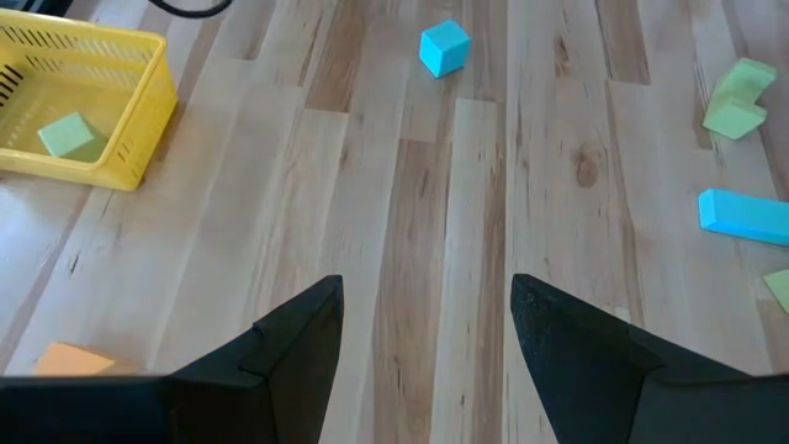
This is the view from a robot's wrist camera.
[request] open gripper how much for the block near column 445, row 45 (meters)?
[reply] Close to 0.045m.
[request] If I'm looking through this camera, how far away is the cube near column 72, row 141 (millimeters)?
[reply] The camera is 280mm from the cube near column 72, row 141.
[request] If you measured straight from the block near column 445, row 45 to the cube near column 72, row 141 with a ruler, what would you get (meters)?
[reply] It comes to 0.292m.
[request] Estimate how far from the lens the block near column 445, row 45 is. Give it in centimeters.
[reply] Estimated at 33.4cm.
